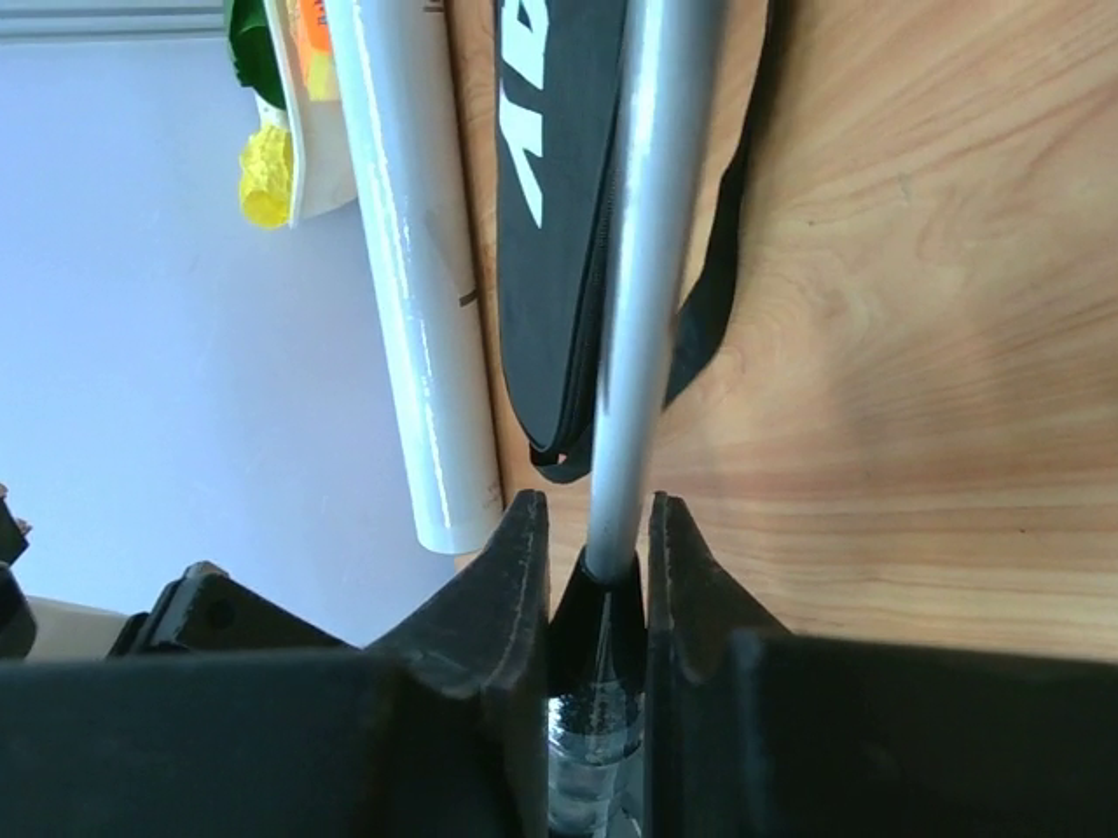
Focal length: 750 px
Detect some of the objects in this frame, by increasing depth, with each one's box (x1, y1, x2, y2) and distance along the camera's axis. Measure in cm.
white cylindrical tube: [325, 0, 503, 553], 39.8 cm
green object: [224, 0, 285, 110], 57.0 cm
white container: [255, 0, 356, 227], 65.6 cm
yellow crumpled object: [239, 124, 293, 229], 74.2 cm

